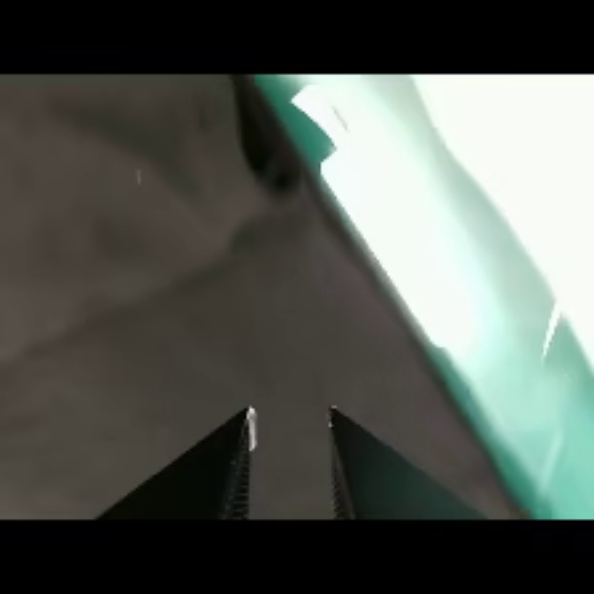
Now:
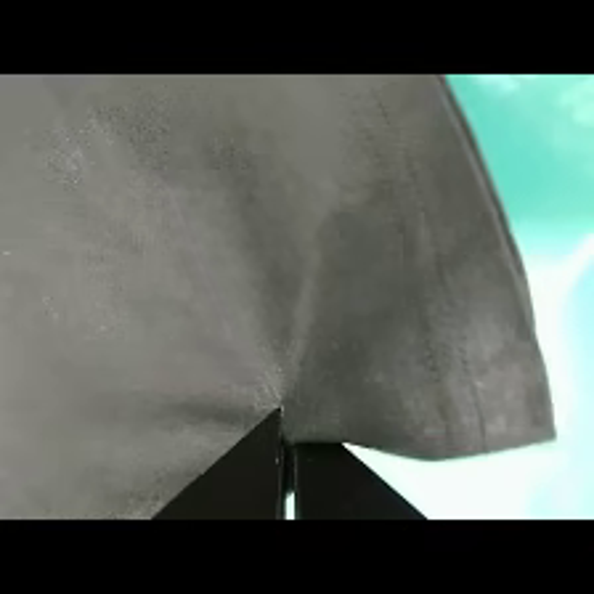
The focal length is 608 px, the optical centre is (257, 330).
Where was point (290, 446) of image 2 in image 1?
on the gripper
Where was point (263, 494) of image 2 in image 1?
on the gripper
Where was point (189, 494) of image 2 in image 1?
on the gripper
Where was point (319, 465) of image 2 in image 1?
on the gripper
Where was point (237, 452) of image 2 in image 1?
on the gripper
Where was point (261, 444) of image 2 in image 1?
on the gripper
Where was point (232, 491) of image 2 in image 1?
on the gripper
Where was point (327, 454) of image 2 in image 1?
on the gripper
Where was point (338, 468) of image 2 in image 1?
on the gripper
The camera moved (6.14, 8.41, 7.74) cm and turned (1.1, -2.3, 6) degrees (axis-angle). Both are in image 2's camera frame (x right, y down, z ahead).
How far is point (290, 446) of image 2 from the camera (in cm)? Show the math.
Same point in image 1: it moves with the camera, so can't triangulate
Estimated depth: about 14.2 cm
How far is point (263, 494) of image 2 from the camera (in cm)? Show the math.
Same point in image 1: it moves with the camera, so can't triangulate
Estimated depth: about 11.5 cm
